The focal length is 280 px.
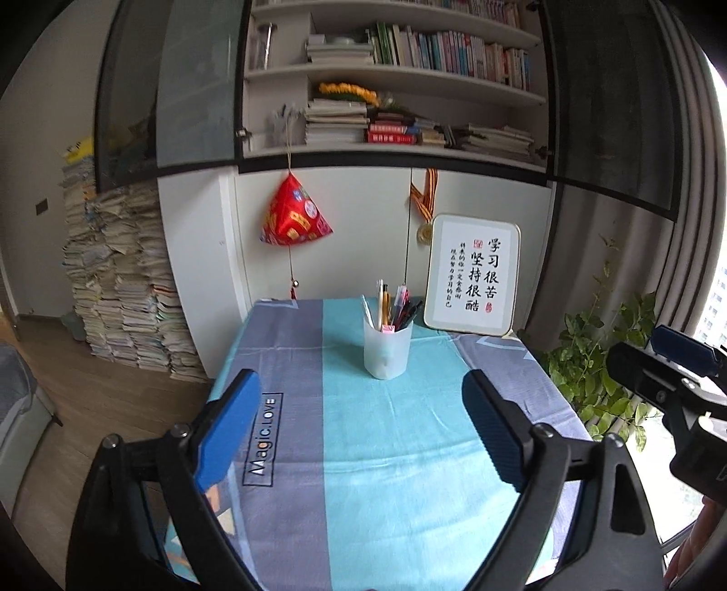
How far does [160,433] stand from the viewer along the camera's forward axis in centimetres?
77.7

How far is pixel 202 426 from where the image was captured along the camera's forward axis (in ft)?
0.235

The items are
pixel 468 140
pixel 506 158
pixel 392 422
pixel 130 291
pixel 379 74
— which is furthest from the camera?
pixel 130 291

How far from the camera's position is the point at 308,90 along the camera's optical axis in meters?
0.681

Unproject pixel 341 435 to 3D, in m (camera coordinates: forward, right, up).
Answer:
(0.339, -0.031, -0.184)

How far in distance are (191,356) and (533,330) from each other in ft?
4.814

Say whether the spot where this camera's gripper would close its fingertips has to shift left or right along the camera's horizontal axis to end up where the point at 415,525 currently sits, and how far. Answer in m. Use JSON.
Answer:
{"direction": "right", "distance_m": 0.054}

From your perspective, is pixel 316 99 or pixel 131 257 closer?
pixel 316 99

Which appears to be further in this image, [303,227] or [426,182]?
[426,182]

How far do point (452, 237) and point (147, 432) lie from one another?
4.168 feet

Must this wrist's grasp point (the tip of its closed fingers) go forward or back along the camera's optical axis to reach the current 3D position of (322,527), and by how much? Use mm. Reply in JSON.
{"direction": "forward", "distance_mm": 89}

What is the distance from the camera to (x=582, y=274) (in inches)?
28.82

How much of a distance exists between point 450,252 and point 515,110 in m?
0.865

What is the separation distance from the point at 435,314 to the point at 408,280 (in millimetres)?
348

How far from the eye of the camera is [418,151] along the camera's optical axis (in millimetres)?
722

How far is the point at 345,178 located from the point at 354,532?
0.782 m

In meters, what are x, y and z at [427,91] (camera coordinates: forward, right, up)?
(0.817, 0.231, 0.768)

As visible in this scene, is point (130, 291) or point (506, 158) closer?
point (506, 158)

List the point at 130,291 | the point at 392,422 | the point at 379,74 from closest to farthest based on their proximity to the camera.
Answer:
the point at 392,422 < the point at 379,74 < the point at 130,291

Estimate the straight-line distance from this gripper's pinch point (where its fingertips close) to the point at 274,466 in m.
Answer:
0.258

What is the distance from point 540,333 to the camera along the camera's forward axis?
3.225ft

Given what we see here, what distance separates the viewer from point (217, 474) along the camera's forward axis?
0.217ft

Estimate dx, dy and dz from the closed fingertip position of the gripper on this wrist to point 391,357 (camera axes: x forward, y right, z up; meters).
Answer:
(0.288, 0.040, -0.058)

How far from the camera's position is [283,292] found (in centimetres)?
89.0

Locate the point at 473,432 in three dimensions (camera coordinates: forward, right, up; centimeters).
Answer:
(33.7, 15.1, -18.9)

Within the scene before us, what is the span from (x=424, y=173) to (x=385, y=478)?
750mm

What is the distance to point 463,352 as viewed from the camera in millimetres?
496
